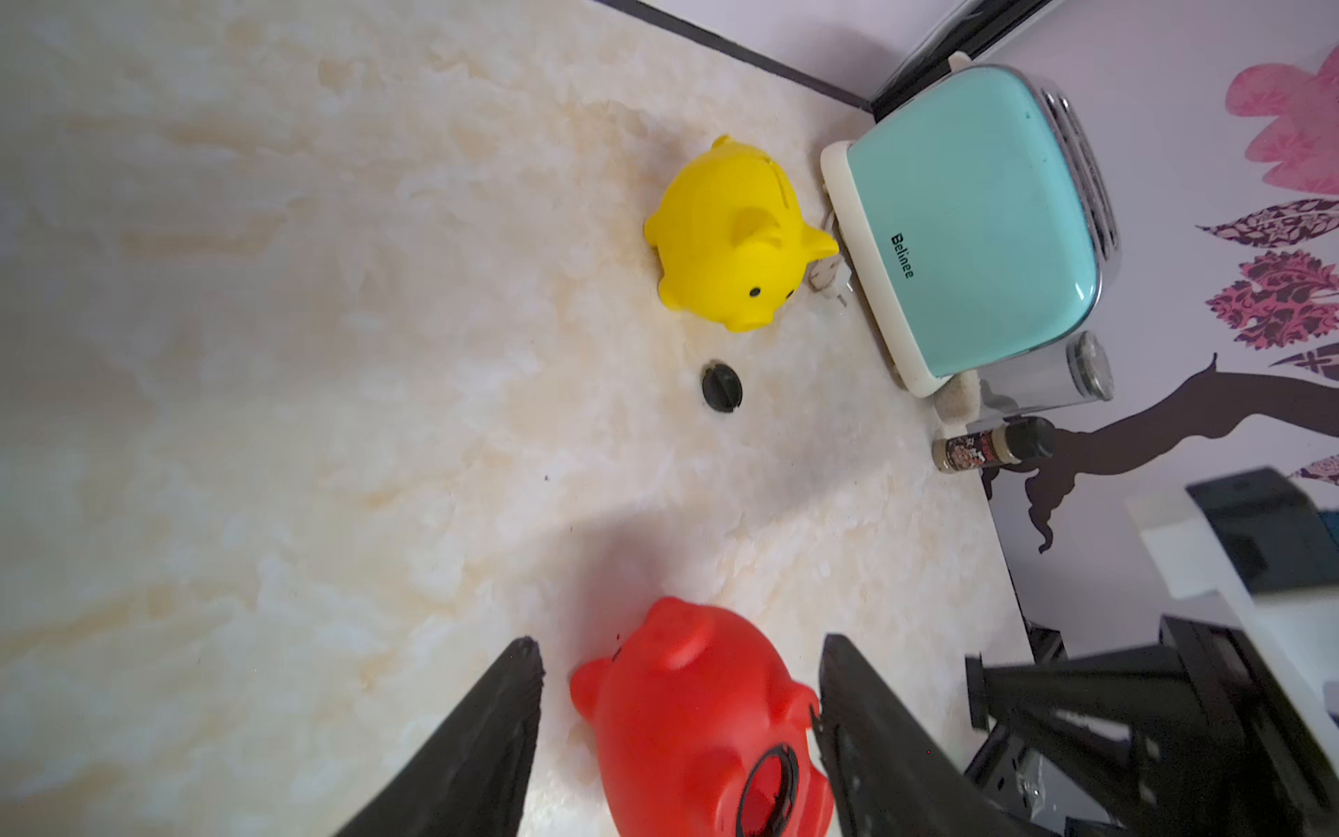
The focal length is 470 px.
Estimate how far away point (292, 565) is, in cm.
20.5
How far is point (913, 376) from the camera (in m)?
0.507
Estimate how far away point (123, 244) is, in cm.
19.5
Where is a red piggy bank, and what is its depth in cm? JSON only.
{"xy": [694, 707], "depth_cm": 20.0}
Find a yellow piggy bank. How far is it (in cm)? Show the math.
Pixel: (736, 245)
Edges: (670, 186), (787, 298)
Size in pixels = √((787 − 670)² + (298 − 186)²) = 162 px
Actual size ≈ 10.9 cm
Depth = focal length × actual size / size in pixels = 470 × 10.9 / 162 = 31.6 cm
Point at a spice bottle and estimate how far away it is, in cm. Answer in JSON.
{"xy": [1020, 440], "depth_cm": 47.1}
